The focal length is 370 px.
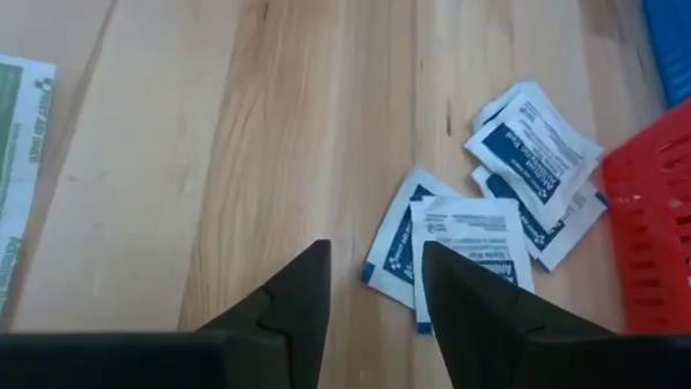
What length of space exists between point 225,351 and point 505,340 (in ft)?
0.158

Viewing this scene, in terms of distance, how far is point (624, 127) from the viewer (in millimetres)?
191

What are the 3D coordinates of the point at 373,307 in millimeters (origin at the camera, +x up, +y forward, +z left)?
(-40, 132, -10)

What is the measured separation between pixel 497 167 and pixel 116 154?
0.146 metres

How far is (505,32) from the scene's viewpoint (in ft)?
0.617

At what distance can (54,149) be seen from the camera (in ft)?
0.389

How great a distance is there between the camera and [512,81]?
0.180m

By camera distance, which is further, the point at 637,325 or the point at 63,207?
the point at 637,325

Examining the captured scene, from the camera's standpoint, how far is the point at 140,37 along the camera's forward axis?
137mm

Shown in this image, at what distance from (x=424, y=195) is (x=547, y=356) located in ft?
0.322

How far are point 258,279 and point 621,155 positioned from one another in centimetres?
16.4

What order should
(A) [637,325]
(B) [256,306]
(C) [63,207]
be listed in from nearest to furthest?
(B) [256,306] → (C) [63,207] → (A) [637,325]

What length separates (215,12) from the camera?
148 millimetres

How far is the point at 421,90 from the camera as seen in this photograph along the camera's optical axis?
164 mm

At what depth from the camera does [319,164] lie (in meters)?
0.141

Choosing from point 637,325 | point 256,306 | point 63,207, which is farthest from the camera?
point 637,325

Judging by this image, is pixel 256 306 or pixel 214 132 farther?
pixel 214 132

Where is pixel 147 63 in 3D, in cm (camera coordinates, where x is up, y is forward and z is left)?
(4.8, 13.5, 7.3)

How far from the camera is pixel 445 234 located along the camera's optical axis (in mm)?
146

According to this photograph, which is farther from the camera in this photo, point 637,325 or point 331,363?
point 637,325

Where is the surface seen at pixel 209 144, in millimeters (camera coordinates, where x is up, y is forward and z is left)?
(18, 133, 49)

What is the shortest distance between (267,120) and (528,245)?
11.7 centimetres

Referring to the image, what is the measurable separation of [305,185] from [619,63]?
0.191 metres
